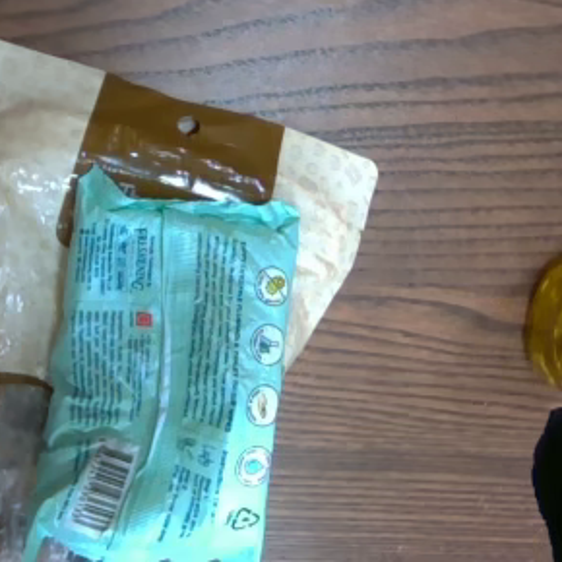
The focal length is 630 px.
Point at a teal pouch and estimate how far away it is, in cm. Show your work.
Position in the image: (181, 264)
Edge pixels: (51, 362), (279, 394)
Apparent span = sqrt((279 - 51)^2 + (394 - 362)^2) = 230 px
Actual span ≈ 7.4 cm
Depth = focal length * actual span / apparent span = 630 * 7.4 / 230 = 20.3 cm
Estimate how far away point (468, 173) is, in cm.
25.9
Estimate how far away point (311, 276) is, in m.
0.244
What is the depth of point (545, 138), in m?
0.262
